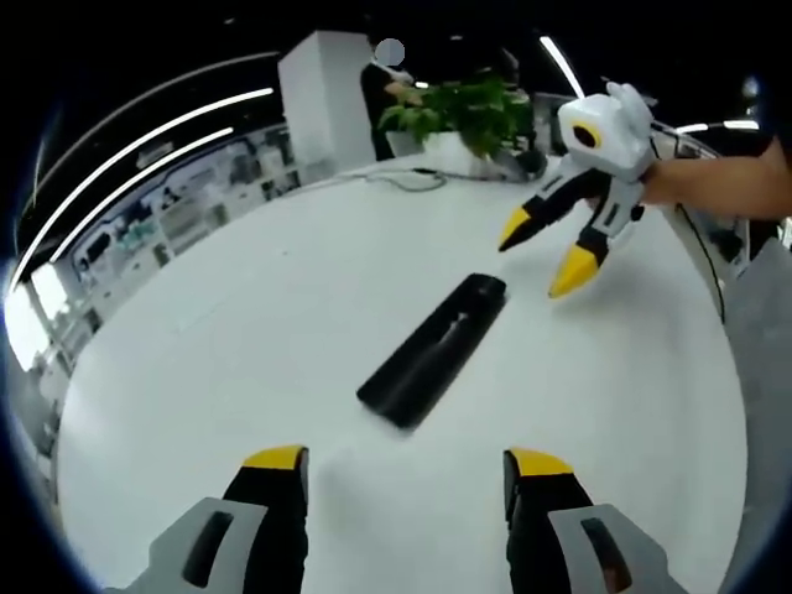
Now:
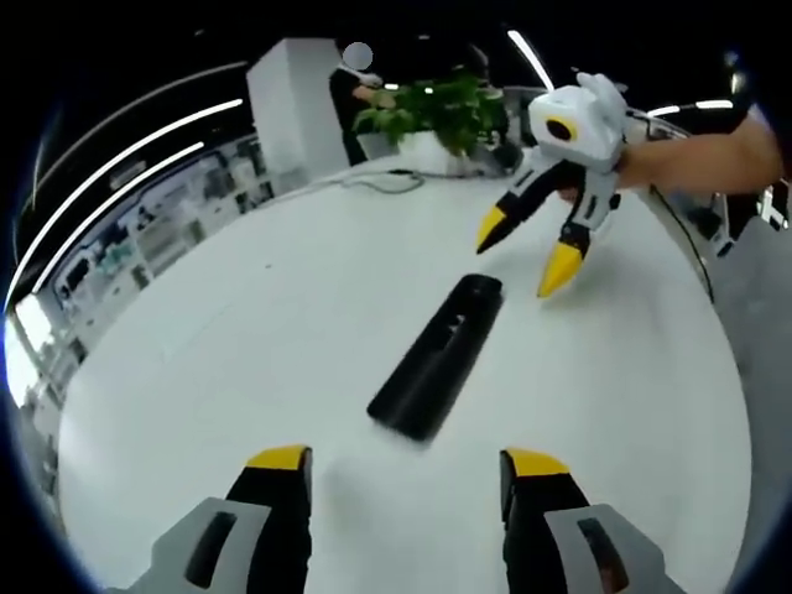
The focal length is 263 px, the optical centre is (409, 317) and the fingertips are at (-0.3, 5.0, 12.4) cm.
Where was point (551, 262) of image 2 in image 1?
[565, 264]
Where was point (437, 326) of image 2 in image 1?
[436, 321]
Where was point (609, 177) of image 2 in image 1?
[634, 187]
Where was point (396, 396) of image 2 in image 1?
[388, 385]
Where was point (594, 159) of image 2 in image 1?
[620, 167]
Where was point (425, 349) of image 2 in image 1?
[422, 341]
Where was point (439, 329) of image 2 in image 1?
[438, 324]
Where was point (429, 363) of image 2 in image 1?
[424, 355]
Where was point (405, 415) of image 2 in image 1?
[395, 404]
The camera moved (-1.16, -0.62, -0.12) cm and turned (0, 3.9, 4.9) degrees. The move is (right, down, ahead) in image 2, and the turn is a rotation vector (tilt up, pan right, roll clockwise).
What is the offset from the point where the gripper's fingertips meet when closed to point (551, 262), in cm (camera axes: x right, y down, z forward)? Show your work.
Match in image 1: (565, 264)
Lens distortion: too large to triangulate
Depth ≈ 18.9 cm
Right of the camera ≈ 11.6 cm
Down from the camera ≈ -4.5 cm
Offset = (right, down, depth) - fingertips = (11.6, -4.5, 18.9) - (-0.3, 5.0, 12.4) = (11.9, -9.5, 6.5) cm
Between the fingers? no
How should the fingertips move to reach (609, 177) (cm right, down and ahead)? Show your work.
Match in image 1: (634, 187)
Lens distortion: too large to triangulate
Depth ≈ 15.4 cm
Right of the camera ≈ 17.4 cm
Down from the camera ≈ -12.2 cm
Offset = (right, down, depth) - fingertips = (17.4, -12.2, 15.4) - (-0.3, 5.0, 12.4) = (17.7, -17.2, 3.0) cm
Between the fingers? no
